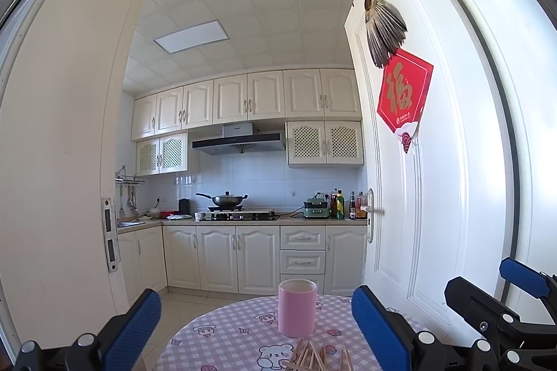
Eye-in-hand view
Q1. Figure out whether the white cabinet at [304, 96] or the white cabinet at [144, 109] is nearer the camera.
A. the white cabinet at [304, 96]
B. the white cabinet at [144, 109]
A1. A. the white cabinet at [304, 96]

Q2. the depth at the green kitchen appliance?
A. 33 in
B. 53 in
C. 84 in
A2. C. 84 in

